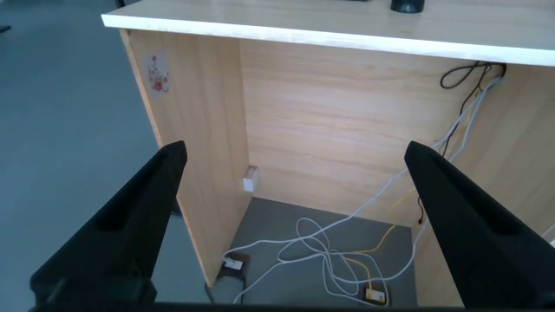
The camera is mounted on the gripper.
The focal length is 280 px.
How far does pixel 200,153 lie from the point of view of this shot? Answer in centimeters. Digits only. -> 80.8
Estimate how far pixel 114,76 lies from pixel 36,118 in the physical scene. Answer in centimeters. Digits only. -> 54.6
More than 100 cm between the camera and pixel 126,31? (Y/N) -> N
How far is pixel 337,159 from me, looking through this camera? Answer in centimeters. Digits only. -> 111.2
